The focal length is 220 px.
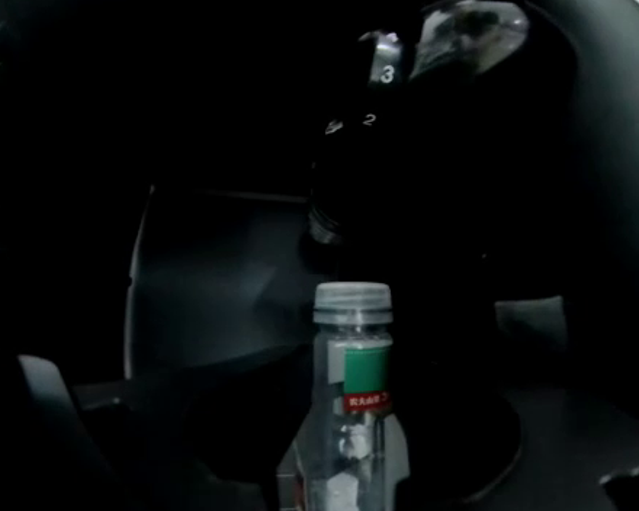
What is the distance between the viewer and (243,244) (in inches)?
11.18

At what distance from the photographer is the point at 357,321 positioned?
0.308ft

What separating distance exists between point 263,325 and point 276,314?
0.022 metres

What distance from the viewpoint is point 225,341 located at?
260mm

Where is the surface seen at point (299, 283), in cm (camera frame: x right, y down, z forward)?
(-2.5, 3.6, 27.9)

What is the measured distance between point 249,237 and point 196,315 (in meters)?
0.119

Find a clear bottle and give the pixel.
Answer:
[353, 447]

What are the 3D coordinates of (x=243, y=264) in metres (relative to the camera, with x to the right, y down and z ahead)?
(-0.097, 0.012, 0.278)

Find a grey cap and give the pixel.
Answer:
[353, 302]

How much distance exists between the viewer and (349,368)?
8.7 centimetres

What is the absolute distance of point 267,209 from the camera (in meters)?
0.298

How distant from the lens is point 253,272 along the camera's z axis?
0.913 feet

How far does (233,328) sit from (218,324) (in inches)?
0.74

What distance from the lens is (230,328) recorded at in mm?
263

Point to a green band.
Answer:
[366, 368]

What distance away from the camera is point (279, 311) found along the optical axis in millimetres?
271

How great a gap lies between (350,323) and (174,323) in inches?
10.24
